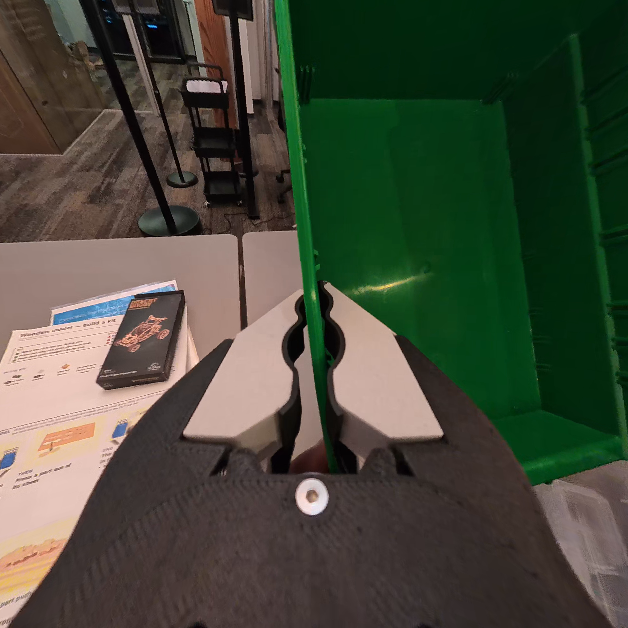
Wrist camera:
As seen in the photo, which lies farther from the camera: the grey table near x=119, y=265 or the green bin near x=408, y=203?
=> grey table
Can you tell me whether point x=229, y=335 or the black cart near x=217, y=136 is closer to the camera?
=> point x=229, y=335
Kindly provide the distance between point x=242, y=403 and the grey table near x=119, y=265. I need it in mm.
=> 677
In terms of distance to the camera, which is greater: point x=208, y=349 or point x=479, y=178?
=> point x=208, y=349
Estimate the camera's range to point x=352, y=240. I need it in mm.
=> 194
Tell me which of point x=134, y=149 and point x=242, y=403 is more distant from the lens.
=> point x=134, y=149
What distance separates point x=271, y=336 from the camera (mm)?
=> 96
